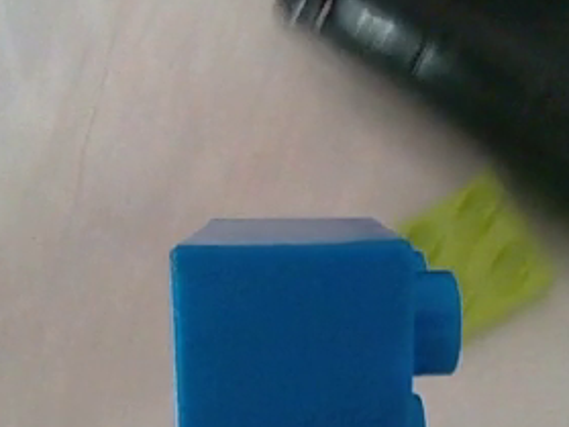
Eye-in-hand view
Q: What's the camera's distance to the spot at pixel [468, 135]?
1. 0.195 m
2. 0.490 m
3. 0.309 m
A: 1.
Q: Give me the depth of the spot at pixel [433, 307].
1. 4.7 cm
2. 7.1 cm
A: 2.
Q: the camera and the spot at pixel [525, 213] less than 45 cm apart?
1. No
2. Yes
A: 2.
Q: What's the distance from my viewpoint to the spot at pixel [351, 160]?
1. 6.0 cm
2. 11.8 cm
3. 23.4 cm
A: 3.
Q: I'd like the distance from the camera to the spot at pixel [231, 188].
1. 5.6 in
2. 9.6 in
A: 2.
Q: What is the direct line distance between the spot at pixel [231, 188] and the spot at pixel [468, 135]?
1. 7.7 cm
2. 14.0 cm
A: 1.
